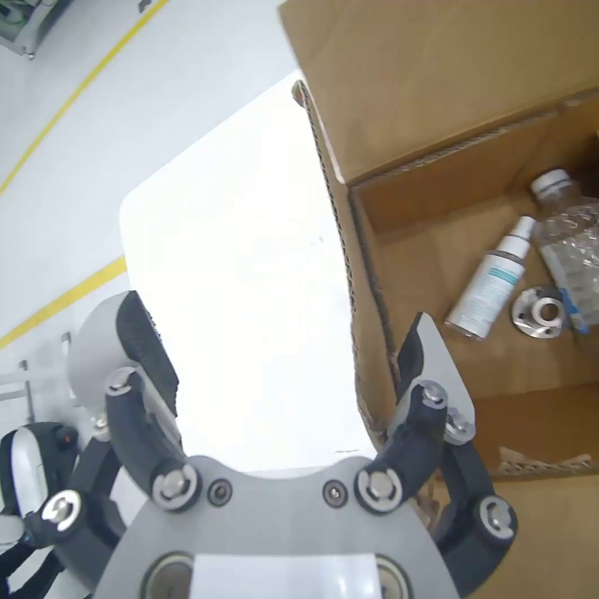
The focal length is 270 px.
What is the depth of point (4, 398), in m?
1.875
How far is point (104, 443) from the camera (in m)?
0.074
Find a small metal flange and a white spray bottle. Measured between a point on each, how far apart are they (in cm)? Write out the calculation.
Small metal flange: at (540, 312), depth ≈ 27.7 cm
White spray bottle: at (489, 284), depth ≈ 27.4 cm
Offset across the image ≈ 7.0 cm
Depth offset = 27.7 − 27.4 = 0.3 cm
Total distance = √(offset across the image² + depth offset²) = √(7.0² + 0.3²) = 7.0 cm
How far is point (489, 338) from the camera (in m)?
0.304
